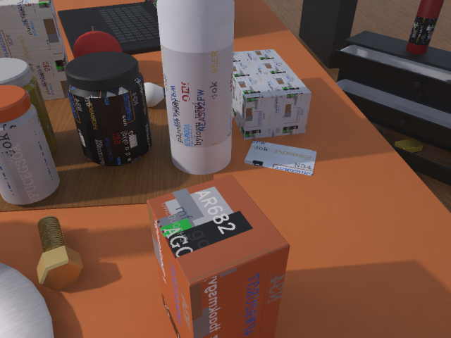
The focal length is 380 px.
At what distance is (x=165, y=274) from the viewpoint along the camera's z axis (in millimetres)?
257

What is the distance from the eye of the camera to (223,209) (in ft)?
0.779

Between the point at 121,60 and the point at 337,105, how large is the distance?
0.341m

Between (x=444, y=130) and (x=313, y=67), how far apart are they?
1129 mm

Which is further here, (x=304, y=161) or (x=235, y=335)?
(x=304, y=161)

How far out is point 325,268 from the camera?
0.347 m

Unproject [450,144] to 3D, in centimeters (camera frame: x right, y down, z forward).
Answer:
(94.2, -10.2, 157.0)

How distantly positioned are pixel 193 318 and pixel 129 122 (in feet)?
0.902

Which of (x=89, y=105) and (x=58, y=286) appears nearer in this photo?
(x=58, y=286)

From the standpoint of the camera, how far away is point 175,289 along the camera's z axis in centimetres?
23.8

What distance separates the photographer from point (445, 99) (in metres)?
1.520

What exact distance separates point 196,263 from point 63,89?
1.614ft

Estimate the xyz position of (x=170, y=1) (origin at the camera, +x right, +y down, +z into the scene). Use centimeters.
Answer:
(-5.0, -15.2, 34.1)

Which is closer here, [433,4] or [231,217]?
[231,217]

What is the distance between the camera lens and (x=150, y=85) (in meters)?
0.562

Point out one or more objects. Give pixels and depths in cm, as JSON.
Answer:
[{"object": "box", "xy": [218, 261], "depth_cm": 20.5}, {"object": "card", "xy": [281, 158], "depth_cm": 48.2}]

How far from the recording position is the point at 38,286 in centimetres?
32.9

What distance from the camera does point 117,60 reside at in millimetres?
428
